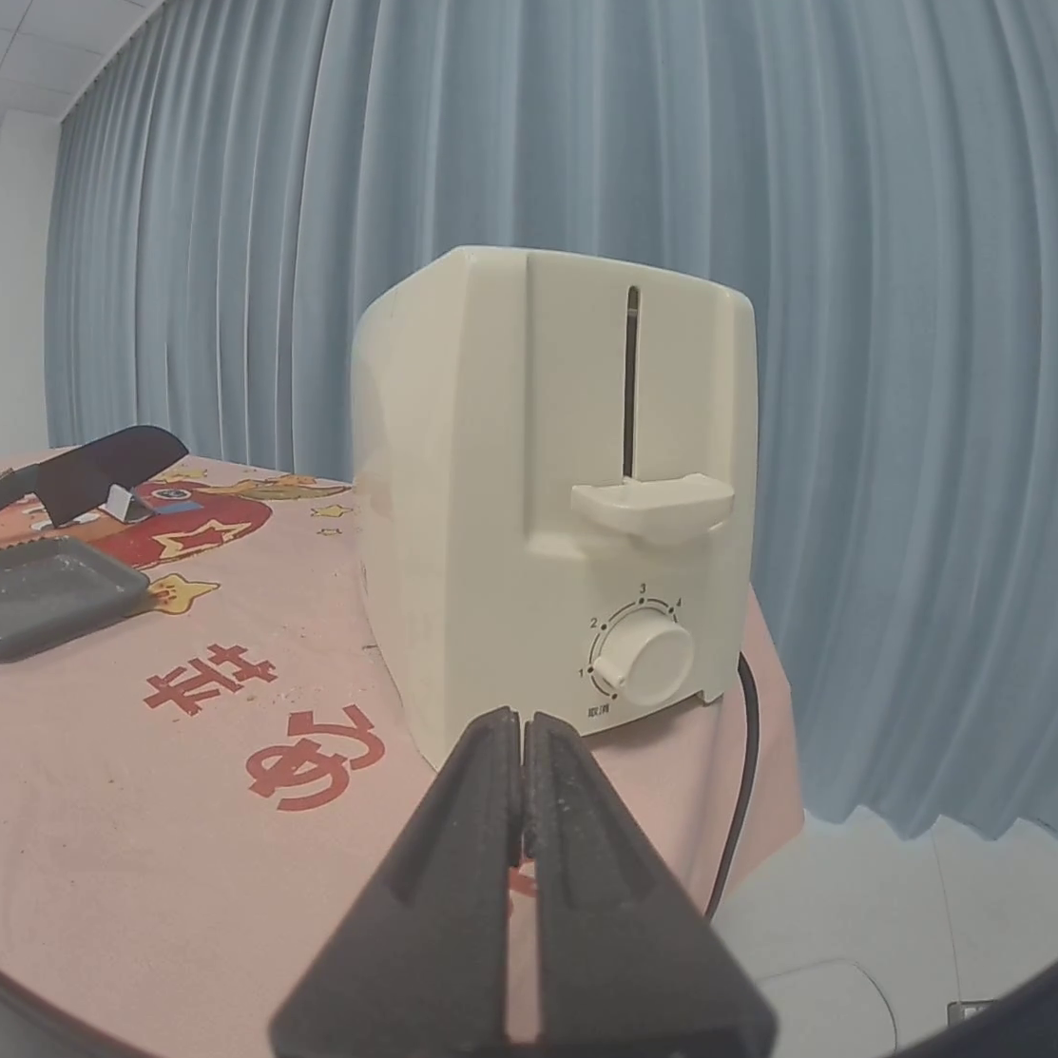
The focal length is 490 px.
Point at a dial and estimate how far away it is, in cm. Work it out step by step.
Position in the image: (642, 659)
Endpoints: (624, 701), (672, 618)
Apparent size = √((672 − 624)² + (701 − 618)²) = 96 px
True size ≈ 2.9 cm
Depth = focal length × true size / apparent size = 490 × 2.9 / 96 = 14.8 cm
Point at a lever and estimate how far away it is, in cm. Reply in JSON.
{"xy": [649, 504], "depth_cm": 12.8}
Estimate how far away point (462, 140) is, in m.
0.975
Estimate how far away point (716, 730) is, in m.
0.176
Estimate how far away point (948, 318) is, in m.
0.627
